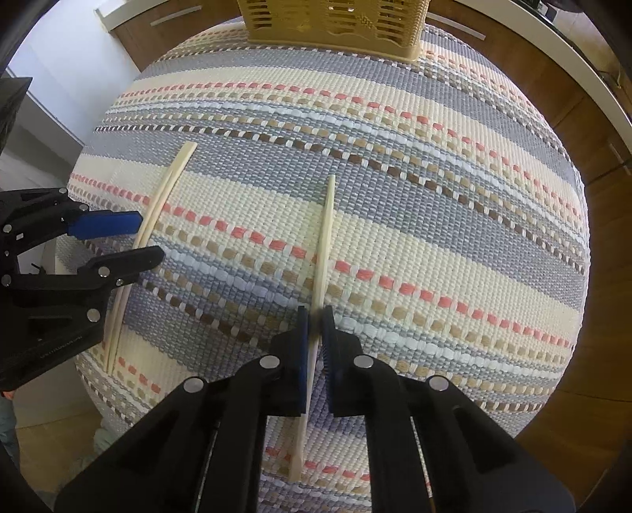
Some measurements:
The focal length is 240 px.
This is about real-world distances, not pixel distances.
What's the length of the vector from point [312, 188] to point [256, 323]?
8.8 cm.
Which of point [376, 347] and point [248, 122] is at the greater distance from the camera?
Point [248, 122].
Distance, point [376, 347] to point [243, 237]?
10.0 cm.
Say the depth of point [312, 188].
14.6 cm.
Distance of point [243, 237] from the lens?
14.2 cm.
Between point [248, 122] and point [341, 251], what's the distance?
12.0 cm.
So how far away from us is point [162, 358] in this picture?
13.1 cm.
Please report the distance between the lens and point [256, 323].
13.2 cm.
